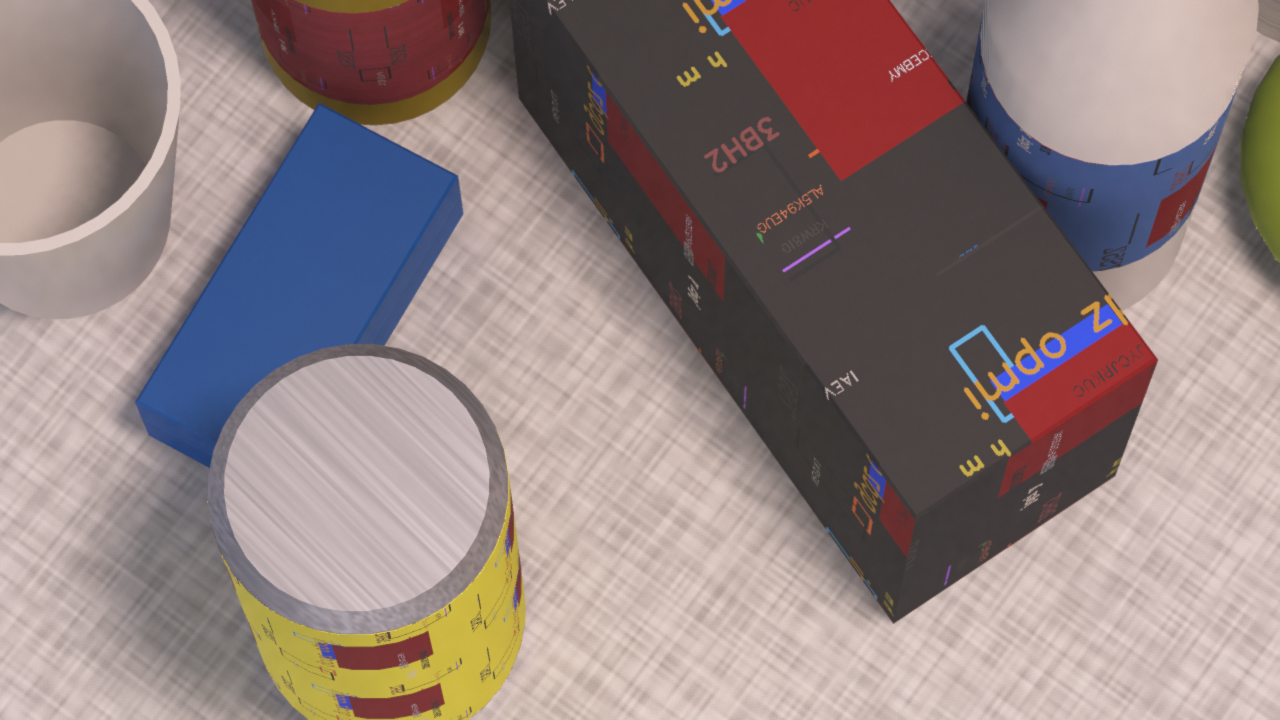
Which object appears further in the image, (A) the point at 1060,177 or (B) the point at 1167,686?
(B) the point at 1167,686

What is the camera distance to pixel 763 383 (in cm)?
100.9

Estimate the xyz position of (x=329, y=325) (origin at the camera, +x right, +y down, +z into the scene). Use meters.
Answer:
(-0.076, -0.008, 1.031)

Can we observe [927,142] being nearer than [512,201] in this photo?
Yes

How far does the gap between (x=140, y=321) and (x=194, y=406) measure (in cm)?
4.7

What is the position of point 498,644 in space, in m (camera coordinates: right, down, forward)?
(-0.033, 0.067, 0.993)

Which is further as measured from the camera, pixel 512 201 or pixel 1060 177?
pixel 512 201

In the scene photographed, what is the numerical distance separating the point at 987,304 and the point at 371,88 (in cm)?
18.1

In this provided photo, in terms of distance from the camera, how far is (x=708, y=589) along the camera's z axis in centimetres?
104.1

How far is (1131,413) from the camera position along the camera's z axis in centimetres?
99.1

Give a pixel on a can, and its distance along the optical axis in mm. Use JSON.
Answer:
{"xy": [371, 536], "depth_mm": 919}

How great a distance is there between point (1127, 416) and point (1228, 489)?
2.65 inches

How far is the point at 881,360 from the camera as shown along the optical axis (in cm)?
95.6

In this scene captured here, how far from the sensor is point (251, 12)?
1087 mm

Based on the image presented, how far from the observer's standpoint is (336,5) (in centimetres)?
100.2

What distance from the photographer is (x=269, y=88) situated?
1081 mm

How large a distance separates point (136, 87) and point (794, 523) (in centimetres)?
19.4

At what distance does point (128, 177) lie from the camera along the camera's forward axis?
107.0 centimetres
